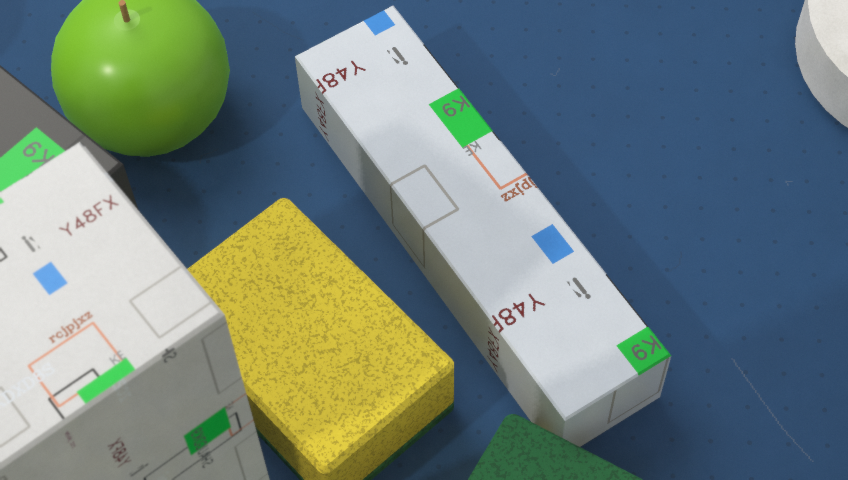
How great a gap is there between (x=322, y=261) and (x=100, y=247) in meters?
0.26

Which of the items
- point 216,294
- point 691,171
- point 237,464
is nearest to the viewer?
point 237,464

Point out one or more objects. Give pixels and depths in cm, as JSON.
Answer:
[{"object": "sponge", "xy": [323, 350], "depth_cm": 55.5}]

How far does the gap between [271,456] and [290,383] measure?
41mm

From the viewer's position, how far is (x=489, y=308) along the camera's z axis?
564 mm

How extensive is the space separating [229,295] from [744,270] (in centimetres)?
19.4

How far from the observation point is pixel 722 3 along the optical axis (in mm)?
673

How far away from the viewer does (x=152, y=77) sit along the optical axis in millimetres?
592

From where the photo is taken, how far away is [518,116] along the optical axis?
2.123 feet

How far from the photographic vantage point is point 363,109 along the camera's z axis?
0.61 m

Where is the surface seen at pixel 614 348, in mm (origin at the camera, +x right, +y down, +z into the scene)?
(65, 37, 556)

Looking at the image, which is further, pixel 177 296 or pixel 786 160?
pixel 786 160

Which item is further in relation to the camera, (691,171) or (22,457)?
(691,171)

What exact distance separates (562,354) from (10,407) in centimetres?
28.7

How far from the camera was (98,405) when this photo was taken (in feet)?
0.98

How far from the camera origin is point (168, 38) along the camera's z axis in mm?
595

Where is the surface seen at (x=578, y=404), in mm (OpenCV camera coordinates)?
(52, 55, 546)

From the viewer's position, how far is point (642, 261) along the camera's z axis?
61.4cm
